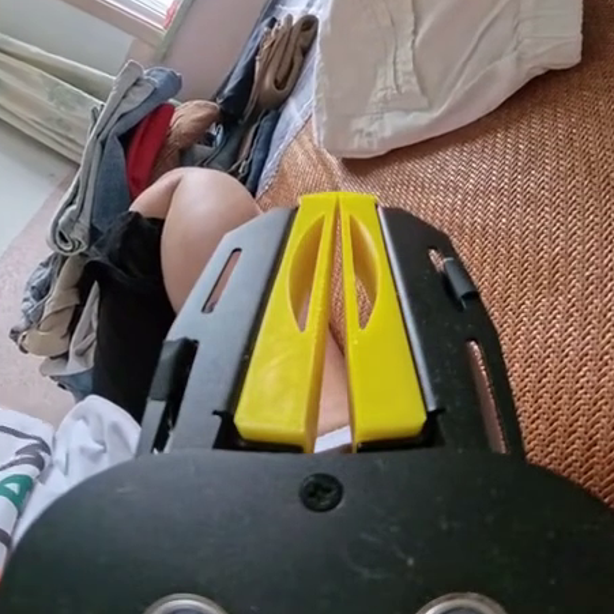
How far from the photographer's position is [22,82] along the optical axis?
201.9cm

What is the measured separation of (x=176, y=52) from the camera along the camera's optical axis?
85.99 inches

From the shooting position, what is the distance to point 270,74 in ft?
2.94

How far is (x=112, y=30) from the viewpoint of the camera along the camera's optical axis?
2067 millimetres

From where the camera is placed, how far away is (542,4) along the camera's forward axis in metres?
0.24

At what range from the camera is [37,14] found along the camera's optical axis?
6.201 feet

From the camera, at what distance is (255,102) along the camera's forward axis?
3.063 ft

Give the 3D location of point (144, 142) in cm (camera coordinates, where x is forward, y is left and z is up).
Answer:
(83.8, 40.0, 37.2)

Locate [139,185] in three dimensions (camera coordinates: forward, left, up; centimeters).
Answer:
(85.2, 40.4, 26.7)

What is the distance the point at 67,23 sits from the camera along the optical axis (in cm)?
197.5

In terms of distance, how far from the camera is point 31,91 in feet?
6.77
